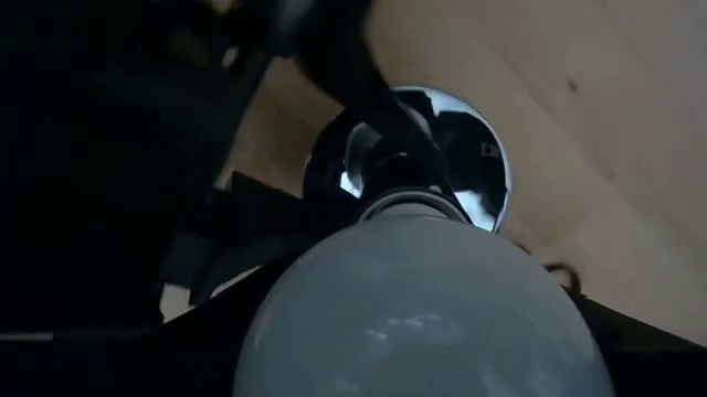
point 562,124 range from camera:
6 inches.
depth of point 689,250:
7 inches.
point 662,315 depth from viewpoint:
7 inches.
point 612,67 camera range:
6 inches.
